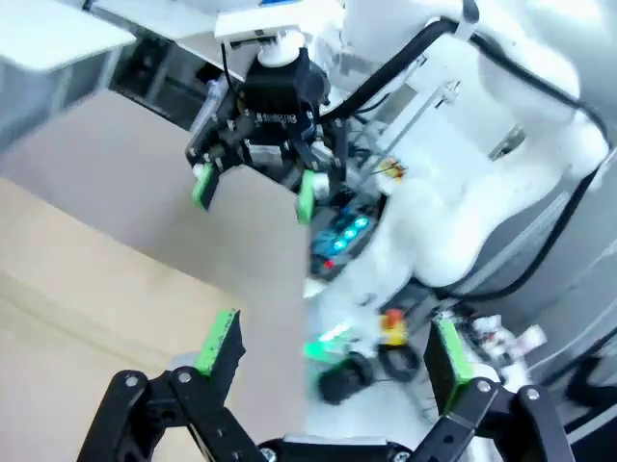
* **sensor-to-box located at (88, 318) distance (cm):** 25.3
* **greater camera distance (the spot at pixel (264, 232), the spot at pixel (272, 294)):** spot at pixel (264, 232)
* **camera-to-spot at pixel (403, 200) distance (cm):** 65.9
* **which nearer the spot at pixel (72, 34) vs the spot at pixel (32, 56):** spot at pixel (32, 56)
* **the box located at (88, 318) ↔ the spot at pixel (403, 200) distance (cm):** 56.8
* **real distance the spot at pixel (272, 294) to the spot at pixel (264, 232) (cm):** 14.8
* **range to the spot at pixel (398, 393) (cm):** 79.9
